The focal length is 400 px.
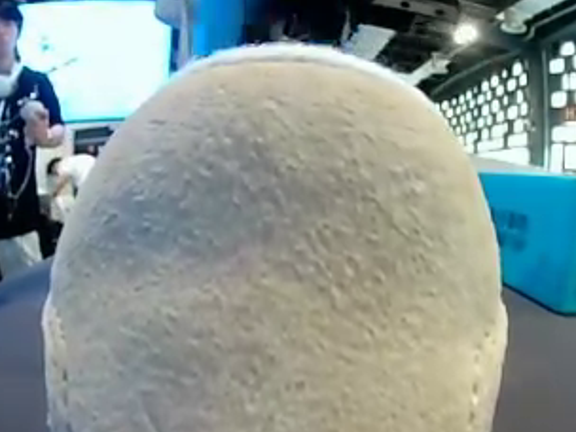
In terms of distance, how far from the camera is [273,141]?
5.2 cm

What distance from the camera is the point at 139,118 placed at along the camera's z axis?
5.8cm

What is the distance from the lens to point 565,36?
4289 mm

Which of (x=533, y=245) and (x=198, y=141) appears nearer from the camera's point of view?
(x=198, y=141)

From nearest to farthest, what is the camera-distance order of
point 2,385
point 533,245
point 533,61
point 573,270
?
point 2,385 < point 573,270 < point 533,245 < point 533,61

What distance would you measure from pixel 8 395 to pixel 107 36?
1964mm

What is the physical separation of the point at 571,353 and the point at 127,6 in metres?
2.139

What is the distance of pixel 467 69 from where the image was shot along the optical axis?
5.820 meters

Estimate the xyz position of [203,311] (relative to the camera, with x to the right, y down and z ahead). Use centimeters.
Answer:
(-1.0, 1.2, 4.8)

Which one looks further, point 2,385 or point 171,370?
point 2,385

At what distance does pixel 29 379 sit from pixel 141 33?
1968 millimetres

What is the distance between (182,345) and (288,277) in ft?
0.052

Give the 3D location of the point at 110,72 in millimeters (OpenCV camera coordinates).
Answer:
(-829, -736, 1725)

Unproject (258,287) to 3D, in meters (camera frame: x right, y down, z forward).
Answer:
(-0.004, 0.009, 0.048)

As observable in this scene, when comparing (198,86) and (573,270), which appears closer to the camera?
(198,86)

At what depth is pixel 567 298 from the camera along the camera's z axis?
0.337m

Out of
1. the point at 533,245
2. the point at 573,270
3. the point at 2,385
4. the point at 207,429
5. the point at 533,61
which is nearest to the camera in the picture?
the point at 207,429

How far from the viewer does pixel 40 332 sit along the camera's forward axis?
25.9cm

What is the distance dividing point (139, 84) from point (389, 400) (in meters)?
2.016

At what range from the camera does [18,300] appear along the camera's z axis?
33.3cm

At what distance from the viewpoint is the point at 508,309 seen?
1.152 feet

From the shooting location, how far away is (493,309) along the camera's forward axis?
0.181 ft

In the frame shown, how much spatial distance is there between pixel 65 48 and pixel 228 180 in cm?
206.2
